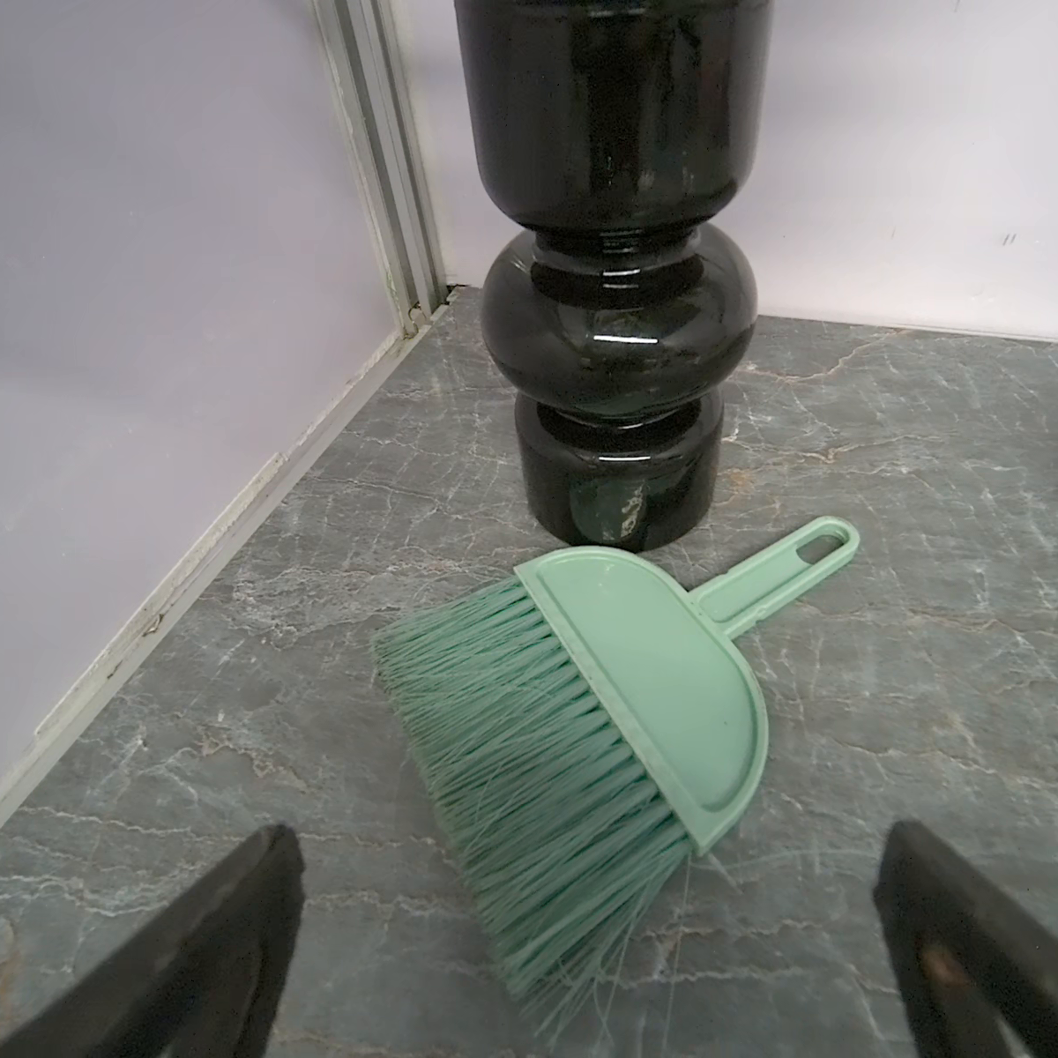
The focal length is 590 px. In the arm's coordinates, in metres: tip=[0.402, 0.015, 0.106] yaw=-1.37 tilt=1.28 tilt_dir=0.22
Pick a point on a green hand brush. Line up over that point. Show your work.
Green hand brush: pixel (639, 688)
Where the gripper would land: (591, 994)
Gap right in the image ≈ 0.019 m
Gap up in the image ≈ 0.083 m
Image right, in the arm's axes = (cos(yaw), sin(yaw)) = (cos(-1.37), sin(-1.37)) = (0.199, -0.980)
Image up, in the arm's axes = (-sin(yaw), cos(yaw)) = (0.980, 0.199)
Move = gap right × image right + gap up × image up = 0.019 × (0.199, -0.980) + 0.083 × (0.980, 0.199) = (0.085, -0.002) m
Target = tip + move = (0.402, 0.015) + (0.085, -0.002) = (0.487, 0.013) m
Distance to move = √(0.085² + (-0.002)²) = 0.085 m
Lined up before the move (within 0.02 m)? 0.085 ≥ 0.02, so no
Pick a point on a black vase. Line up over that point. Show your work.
Black vase: pixel (616, 319)
Where the gripper would land: (591, 994)
Gap right in the image ≈ 0.014 m
Gap up in the image ≈ 0.160 m
Image right, in the arm's axes = (cos(yaw), sin(yaw)) = (cos(-1.37), sin(-1.37)) = (0.199, -0.980)
Image up, in the arm's axes = (-sin(yaw), cos(yaw)) = (0.980, 0.199)
Move = gap right × image right + gap up × image up = 0.014 × (0.199, -0.980) + 0.160 × (0.980, 0.199) = (0.160, 0.018) m
Target = tip + move = (0.402, 0.015) + (0.160, 0.018) = (0.562, 0.033) m
Distance to move = √(0.160² + 0.018²) = 0.161 m
Lined up before the move (within 0.02 m)? 0.161 ≥ 0.02, so no
